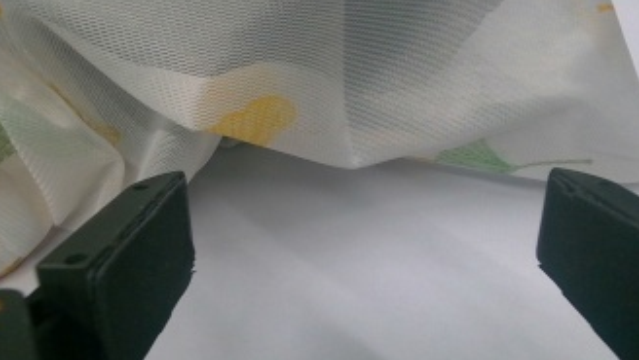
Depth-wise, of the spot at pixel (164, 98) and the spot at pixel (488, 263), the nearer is the spot at pixel (164, 98).
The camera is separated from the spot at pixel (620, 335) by 0.073 m.
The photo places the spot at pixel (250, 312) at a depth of 0.156 m.
